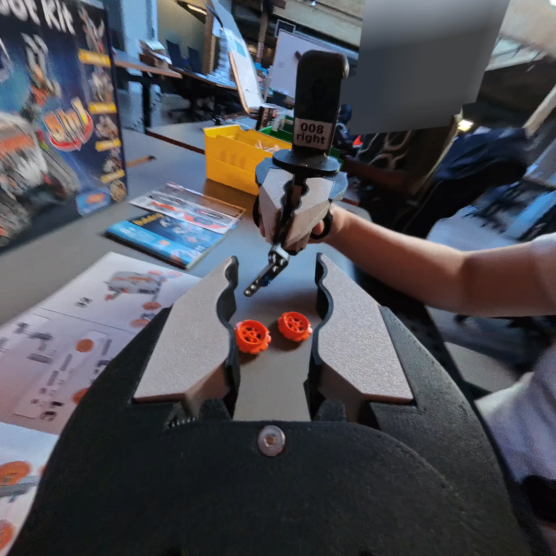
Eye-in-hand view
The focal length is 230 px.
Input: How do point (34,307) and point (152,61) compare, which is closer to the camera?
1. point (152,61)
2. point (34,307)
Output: 2.
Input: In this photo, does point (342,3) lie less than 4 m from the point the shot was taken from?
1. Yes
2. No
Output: 2.
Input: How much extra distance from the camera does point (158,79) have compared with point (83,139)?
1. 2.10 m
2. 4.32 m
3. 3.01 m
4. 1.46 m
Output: 1.
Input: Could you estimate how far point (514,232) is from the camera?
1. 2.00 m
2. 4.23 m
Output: 2.
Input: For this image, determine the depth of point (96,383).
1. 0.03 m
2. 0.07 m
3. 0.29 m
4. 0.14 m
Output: 2.
